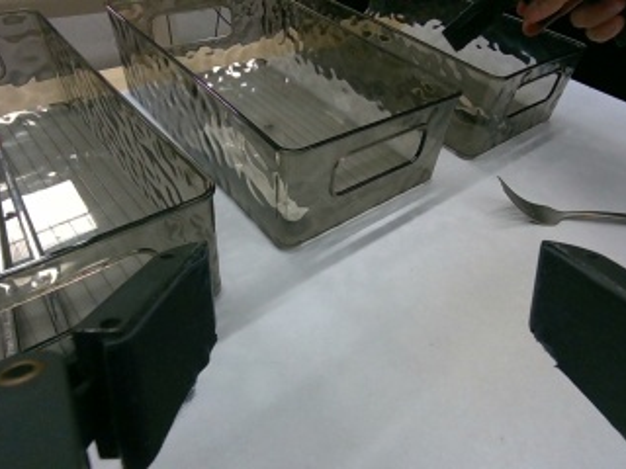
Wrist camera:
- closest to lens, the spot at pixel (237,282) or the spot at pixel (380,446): The spot at pixel (380,446).
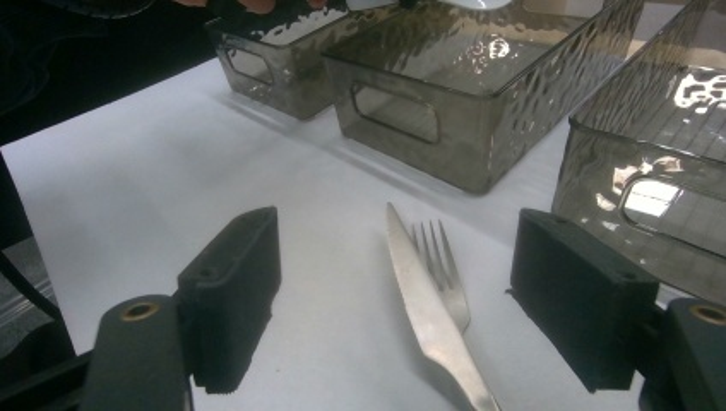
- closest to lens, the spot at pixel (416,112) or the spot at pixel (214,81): The spot at pixel (416,112).
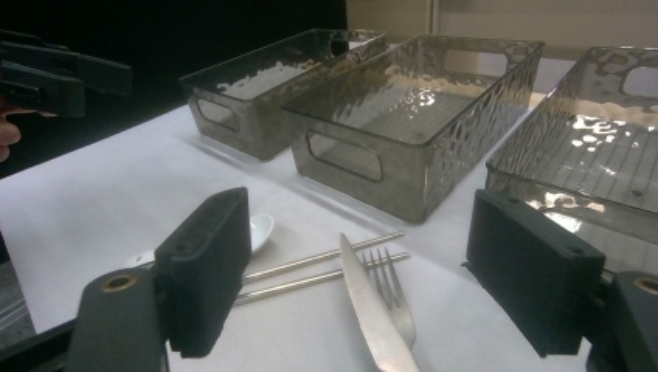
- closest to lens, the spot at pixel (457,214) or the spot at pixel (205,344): The spot at pixel (205,344).
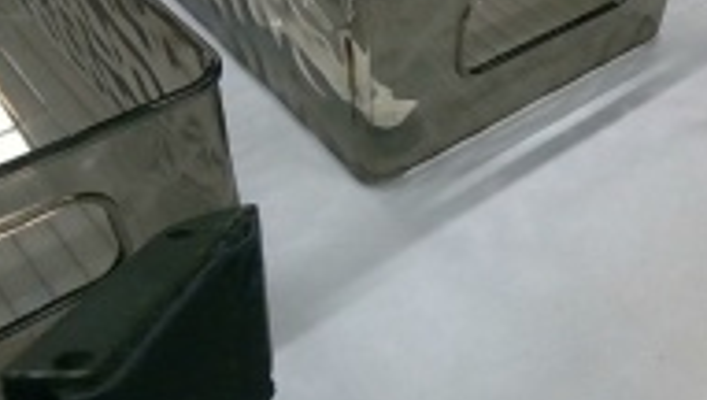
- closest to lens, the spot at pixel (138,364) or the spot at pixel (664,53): The spot at pixel (138,364).
